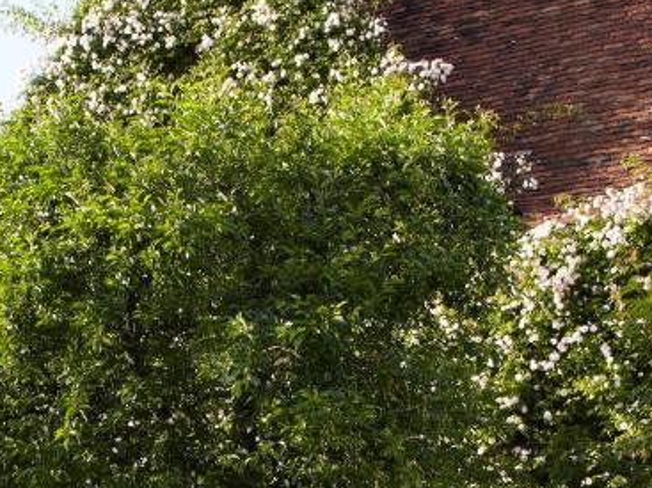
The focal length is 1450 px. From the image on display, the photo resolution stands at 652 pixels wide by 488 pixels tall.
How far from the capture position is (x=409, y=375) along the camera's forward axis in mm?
9966

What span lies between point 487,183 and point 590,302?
2154 millimetres

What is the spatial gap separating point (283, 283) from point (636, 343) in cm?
240

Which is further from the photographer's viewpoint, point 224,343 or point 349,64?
point 349,64

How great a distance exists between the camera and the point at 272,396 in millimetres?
9501

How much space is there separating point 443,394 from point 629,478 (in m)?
1.46

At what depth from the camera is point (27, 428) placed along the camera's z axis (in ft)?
32.6

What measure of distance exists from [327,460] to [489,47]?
27.4ft

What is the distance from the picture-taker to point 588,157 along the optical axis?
15.2 m

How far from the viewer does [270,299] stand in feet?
31.9

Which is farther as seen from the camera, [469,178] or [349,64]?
[349,64]

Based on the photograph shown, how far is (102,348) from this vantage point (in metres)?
9.58

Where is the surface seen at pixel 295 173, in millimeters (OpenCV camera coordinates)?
(-211, -481, 9992)

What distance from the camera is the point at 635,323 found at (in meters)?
9.99

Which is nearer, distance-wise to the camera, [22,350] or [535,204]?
[22,350]

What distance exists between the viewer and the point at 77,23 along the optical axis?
16.8m

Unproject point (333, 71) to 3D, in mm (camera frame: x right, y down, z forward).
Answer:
(57, -1730, 14925)

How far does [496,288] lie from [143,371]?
2.94 m

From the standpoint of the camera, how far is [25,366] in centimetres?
969

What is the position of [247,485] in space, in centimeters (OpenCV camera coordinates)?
(-55, 170, 1016)

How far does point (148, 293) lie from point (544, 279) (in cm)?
441
